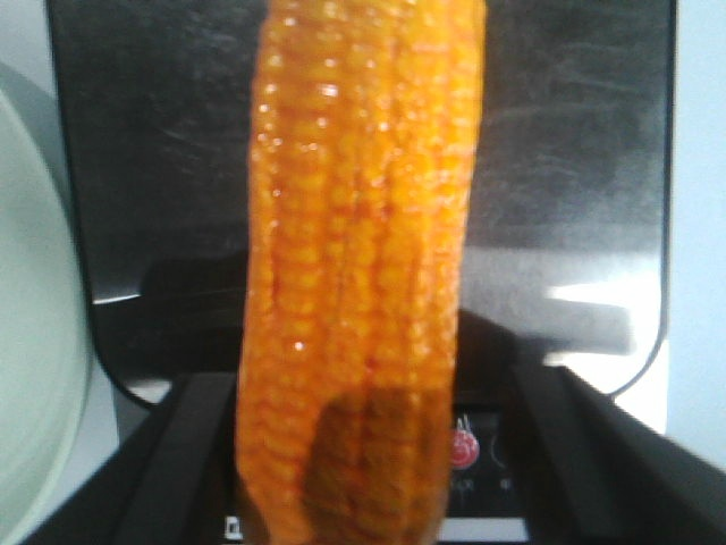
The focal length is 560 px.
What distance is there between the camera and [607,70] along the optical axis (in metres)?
0.119

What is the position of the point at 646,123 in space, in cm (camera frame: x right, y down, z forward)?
(6.1, -2.9, 12.1)

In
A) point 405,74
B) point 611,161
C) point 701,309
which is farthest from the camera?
point 701,309

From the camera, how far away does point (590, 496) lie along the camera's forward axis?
0.082 metres

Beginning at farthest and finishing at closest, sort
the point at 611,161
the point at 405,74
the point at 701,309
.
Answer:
the point at 701,309 > the point at 611,161 > the point at 405,74

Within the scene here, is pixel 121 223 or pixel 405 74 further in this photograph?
pixel 121 223

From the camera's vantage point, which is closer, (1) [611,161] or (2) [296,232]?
(2) [296,232]

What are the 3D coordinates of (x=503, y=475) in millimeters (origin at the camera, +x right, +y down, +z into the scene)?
(39, 58, 151)

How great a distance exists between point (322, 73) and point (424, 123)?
18mm

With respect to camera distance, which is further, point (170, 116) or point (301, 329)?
point (170, 116)

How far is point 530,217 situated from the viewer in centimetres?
12.6

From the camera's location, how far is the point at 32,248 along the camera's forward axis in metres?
0.168

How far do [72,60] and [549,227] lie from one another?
0.376 feet

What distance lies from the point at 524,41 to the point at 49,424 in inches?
6.60

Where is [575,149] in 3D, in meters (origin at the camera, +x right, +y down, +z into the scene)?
(0.047, -0.024, 0.123)

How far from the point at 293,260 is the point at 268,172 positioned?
0.62 inches

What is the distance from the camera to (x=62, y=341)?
0.168 meters

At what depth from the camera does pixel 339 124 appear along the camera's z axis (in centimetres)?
9.0

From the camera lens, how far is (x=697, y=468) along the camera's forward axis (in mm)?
76

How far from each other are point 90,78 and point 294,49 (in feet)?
0.207

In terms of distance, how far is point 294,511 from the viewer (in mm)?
97

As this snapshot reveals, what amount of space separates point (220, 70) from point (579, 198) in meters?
0.085

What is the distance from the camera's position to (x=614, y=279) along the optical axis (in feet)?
0.416
